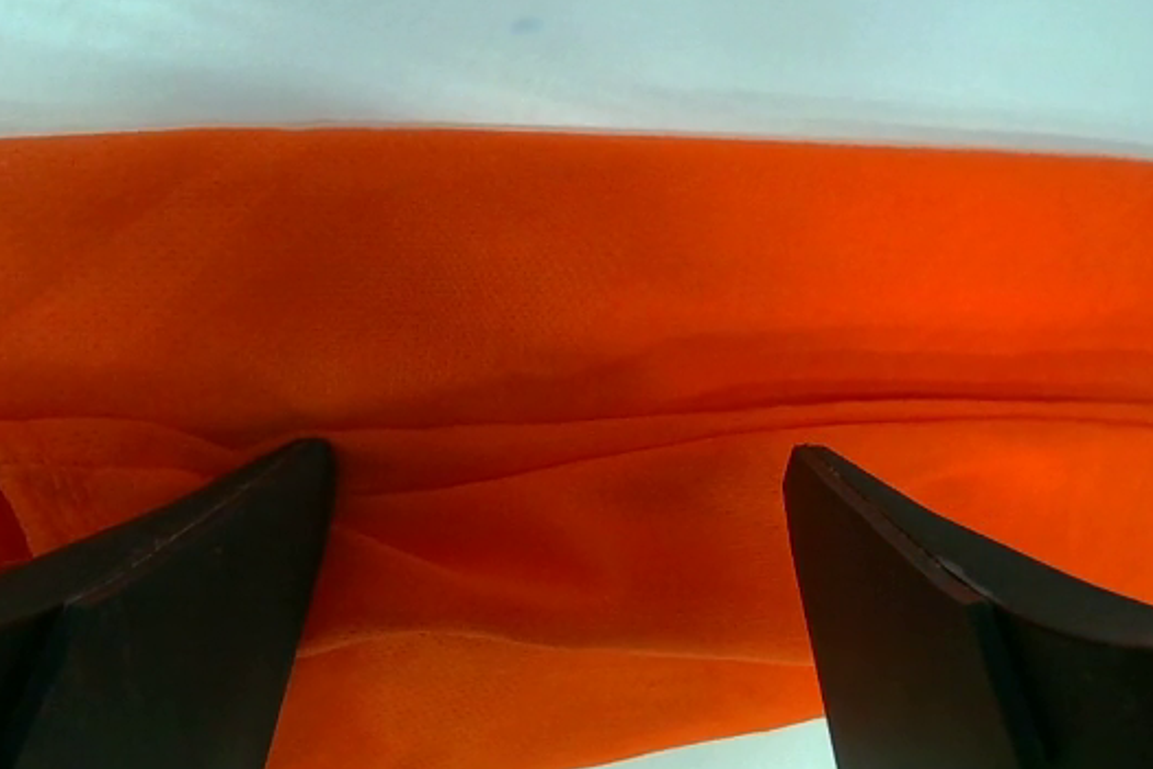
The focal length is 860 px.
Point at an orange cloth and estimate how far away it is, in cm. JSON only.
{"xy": [562, 349], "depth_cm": 15.3}
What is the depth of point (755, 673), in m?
0.189
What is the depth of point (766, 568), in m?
0.176
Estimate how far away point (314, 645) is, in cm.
14.6
